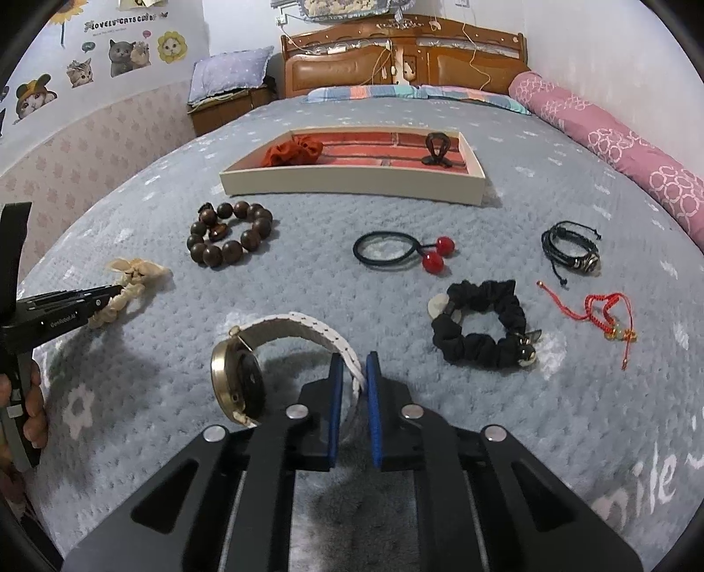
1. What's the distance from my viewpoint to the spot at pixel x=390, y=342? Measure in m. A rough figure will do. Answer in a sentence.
The spot at pixel x=390, y=342 lies at roughly 0.16 meters from the camera.
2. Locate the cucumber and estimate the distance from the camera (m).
I can't tell, because I don't see any cucumber.
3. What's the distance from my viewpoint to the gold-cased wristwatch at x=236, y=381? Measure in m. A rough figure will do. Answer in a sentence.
From the look of it, the gold-cased wristwatch at x=236, y=381 is 0.10 meters from the camera.
